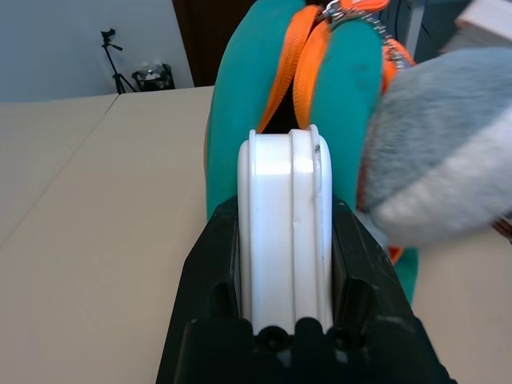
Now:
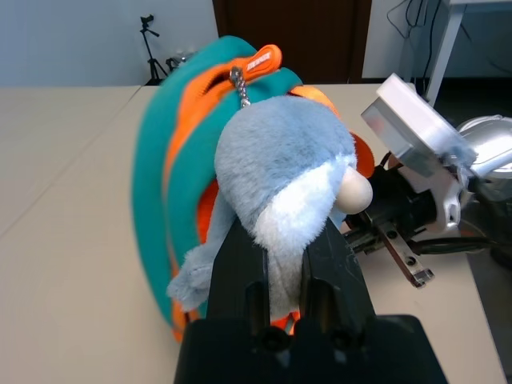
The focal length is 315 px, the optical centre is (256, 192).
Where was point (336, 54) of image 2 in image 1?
hidden
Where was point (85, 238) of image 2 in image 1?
[86, 259]
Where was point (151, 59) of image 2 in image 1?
[116, 74]
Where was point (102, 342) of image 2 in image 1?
[131, 376]
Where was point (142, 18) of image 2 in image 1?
[103, 33]
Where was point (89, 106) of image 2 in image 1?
[64, 117]
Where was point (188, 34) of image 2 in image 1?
[152, 46]
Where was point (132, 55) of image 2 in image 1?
[95, 71]
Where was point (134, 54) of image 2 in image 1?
[97, 70]
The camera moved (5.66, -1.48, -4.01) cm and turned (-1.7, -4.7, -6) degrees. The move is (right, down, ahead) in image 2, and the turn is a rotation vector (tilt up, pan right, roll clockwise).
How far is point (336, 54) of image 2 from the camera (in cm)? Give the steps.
In image 1: hidden, so can't triangulate
Estimated depth ≈ 212.8 cm
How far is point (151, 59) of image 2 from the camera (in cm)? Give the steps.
In image 1: (116, 74)
Lens distortion: small
With the camera's turn undone = (116, 74) rotated by (1.7, 4.7, 6) degrees = (158, 55)
Shift in x = 158 - 151 = 7 px, too small to triangulate
Estimated depth ≈ 226.4 cm
